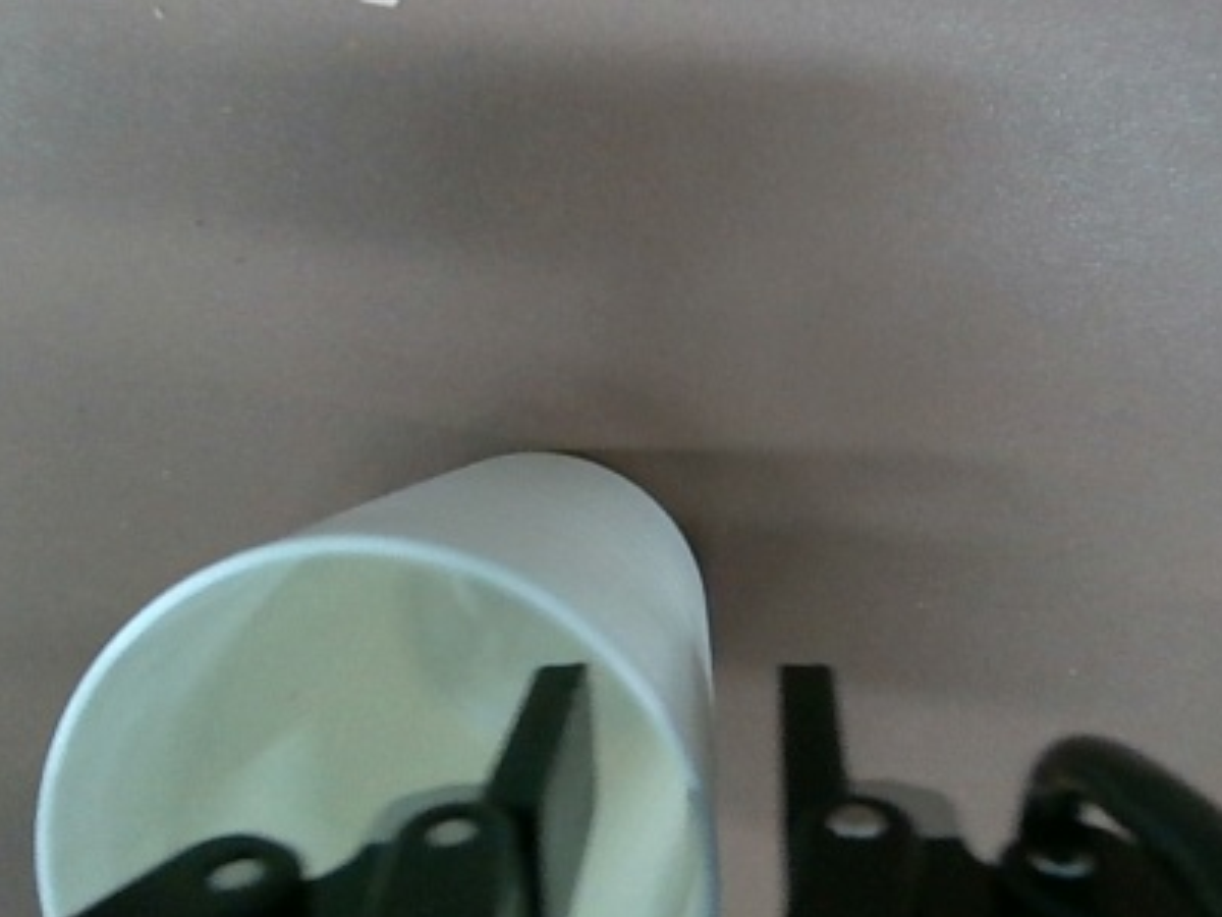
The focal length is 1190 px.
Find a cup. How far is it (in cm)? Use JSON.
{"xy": [334, 673], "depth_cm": 18.9}
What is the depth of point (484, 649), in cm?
20.8
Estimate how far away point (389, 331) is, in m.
0.20
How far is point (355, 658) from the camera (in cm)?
19.5
